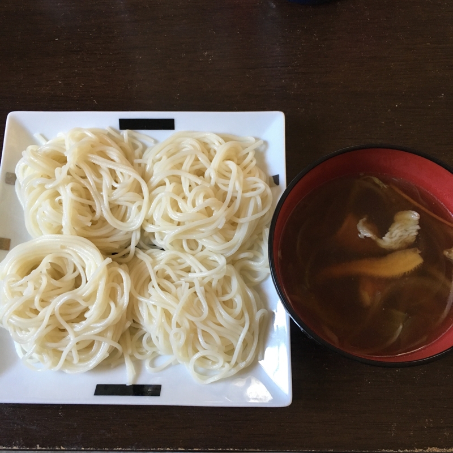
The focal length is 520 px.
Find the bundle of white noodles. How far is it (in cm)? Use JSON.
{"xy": [191, 313], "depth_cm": 36.9}
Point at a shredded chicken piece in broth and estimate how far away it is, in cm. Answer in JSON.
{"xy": [395, 231], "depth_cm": 34.8}
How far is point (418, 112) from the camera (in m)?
0.428
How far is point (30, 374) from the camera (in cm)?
35.4
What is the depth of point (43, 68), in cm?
44.3
